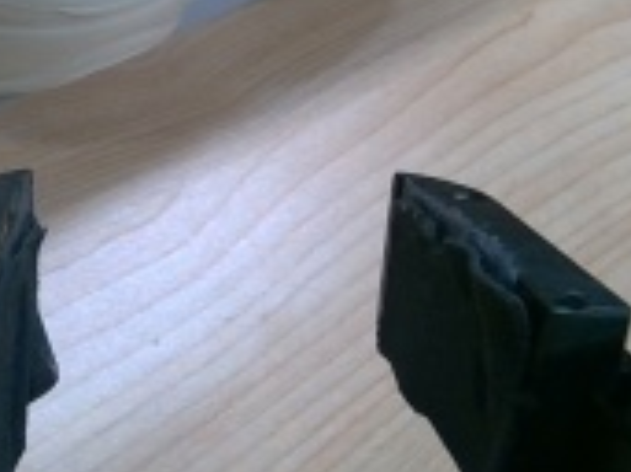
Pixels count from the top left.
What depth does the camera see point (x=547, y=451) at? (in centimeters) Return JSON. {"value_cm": 8}
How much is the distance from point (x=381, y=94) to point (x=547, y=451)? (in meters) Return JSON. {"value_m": 0.18}
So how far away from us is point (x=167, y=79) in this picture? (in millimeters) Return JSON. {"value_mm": 222}
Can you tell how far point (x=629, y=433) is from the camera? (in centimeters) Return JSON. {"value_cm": 8}
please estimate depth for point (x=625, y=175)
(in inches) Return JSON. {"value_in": 11}
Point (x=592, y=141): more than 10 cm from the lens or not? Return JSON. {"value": true}
